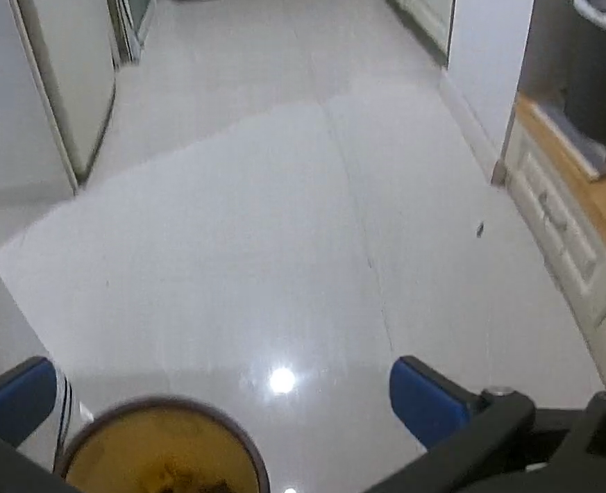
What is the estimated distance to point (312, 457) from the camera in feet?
2.568

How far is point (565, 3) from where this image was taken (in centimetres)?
88.1

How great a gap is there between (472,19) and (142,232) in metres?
0.991

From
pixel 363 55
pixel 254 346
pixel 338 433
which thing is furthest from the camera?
pixel 363 55

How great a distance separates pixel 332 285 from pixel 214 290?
232 mm

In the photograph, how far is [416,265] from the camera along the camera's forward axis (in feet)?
3.471

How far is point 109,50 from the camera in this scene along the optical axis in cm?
145.3

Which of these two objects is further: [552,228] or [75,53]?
[75,53]

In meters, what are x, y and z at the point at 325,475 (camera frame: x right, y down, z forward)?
(0.043, 0.359, 0.761)

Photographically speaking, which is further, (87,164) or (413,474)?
(87,164)

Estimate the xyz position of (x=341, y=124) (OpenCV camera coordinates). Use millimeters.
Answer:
(112, -335, 1406)

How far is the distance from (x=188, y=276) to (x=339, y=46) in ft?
3.700

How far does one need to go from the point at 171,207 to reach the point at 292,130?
1.372 ft

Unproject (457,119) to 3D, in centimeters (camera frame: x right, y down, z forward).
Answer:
(45.3, -35.9, 142.2)

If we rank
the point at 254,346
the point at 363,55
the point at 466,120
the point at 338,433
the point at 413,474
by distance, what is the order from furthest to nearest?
the point at 363,55 > the point at 466,120 > the point at 254,346 > the point at 338,433 > the point at 413,474

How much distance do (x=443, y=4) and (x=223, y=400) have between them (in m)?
1.300

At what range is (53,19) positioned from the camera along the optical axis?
0.989 meters

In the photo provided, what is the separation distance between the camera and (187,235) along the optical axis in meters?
1.113

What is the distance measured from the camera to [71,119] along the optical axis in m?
1.127

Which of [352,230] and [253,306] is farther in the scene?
[352,230]

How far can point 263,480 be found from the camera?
509 millimetres

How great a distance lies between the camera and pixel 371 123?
1.410 meters

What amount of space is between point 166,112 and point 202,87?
6.66 inches
